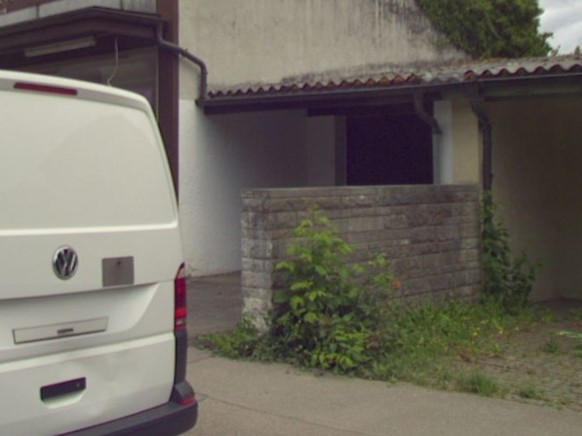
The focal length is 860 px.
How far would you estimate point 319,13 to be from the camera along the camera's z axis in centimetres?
1300

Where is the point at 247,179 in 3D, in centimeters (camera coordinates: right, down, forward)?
(-16, -14, 309)

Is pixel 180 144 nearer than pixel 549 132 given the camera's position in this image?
Yes

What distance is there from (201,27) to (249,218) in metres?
8.42

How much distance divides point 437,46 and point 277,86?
4.58 meters

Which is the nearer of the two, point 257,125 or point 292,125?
point 257,125

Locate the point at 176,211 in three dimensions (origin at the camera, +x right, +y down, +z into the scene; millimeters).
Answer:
(-375, -19, 2765)

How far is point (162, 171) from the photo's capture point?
276 cm

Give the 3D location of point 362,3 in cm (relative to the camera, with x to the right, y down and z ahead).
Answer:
(113, -339, 1392)

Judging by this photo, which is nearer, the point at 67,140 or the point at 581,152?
the point at 67,140

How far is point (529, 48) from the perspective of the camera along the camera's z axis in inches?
687

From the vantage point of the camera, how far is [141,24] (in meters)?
11.5

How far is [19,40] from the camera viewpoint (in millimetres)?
10950

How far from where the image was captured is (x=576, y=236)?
10.4 metres

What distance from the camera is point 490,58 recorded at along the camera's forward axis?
55.6ft

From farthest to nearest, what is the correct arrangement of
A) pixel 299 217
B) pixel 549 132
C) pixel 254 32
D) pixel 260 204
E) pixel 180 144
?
pixel 254 32 > pixel 549 132 > pixel 299 217 > pixel 260 204 > pixel 180 144

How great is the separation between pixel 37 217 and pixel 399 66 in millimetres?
12903

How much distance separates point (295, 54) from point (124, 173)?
10209 millimetres

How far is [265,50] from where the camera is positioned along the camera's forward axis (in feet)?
39.5

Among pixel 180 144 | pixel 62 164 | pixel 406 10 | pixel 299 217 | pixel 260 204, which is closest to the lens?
pixel 62 164

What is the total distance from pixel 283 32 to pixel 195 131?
975 cm

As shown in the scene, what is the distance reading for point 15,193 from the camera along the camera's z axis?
89.1 inches

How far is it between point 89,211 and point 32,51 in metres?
9.06
